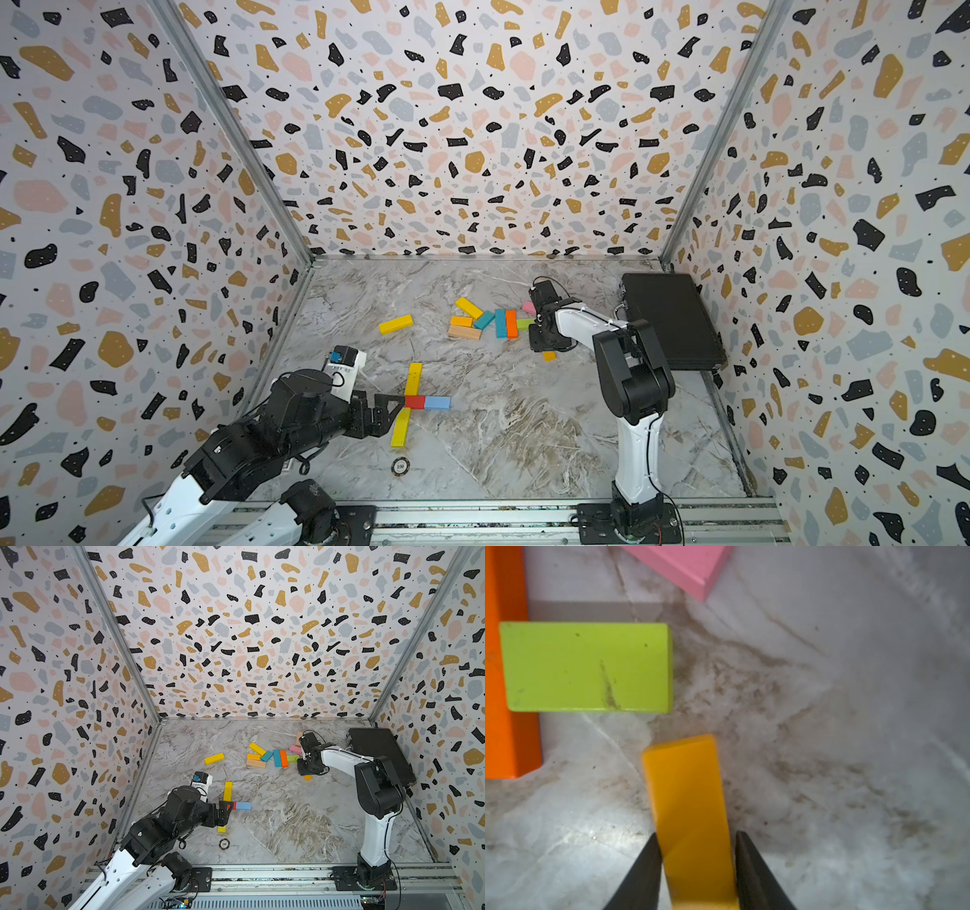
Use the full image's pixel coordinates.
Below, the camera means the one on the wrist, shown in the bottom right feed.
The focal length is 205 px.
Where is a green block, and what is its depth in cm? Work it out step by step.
Pixel: (587, 667)
Endpoints: (502, 666), (672, 668)
Size in the image = sqrt((672 - 502)^2 + (668 - 666)^2) = 170 px
Physical size: about 6.1 cm
Distance = focal length * physical size / size in the image = 205 * 6.1 / 170 = 7.4 cm
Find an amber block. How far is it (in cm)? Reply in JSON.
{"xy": [686, 791], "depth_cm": 7.9}
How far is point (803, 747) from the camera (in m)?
0.093
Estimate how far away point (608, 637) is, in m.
0.073
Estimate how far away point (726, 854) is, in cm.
8.2
